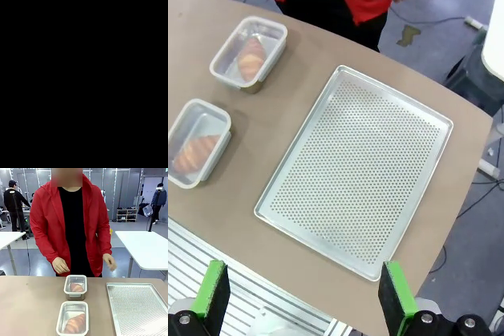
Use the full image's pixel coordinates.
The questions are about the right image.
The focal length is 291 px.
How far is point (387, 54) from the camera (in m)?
1.618
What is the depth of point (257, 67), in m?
0.681
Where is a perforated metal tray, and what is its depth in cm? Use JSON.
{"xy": [357, 168], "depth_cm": 62.7}
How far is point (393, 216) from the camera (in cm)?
60.4
